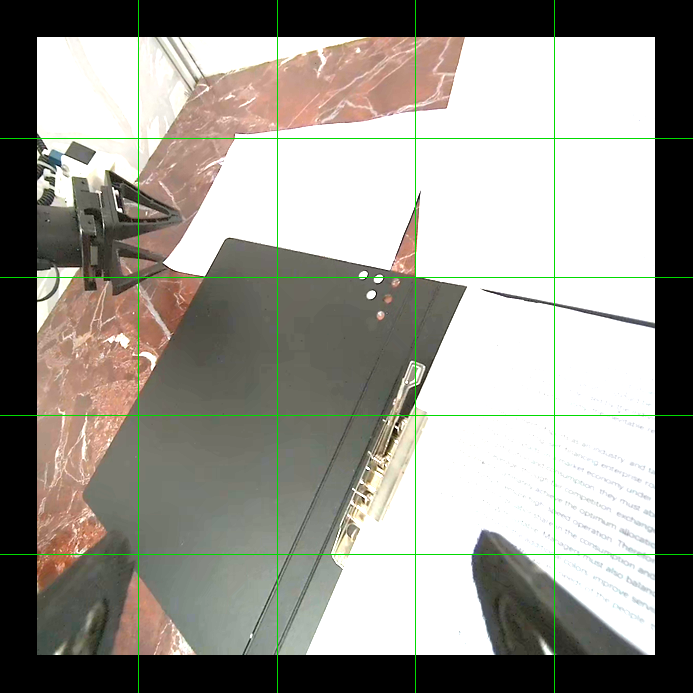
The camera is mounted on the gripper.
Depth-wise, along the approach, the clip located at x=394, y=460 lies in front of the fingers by 9.9 cm.
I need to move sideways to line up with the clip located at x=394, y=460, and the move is 6.1 cm to the right.
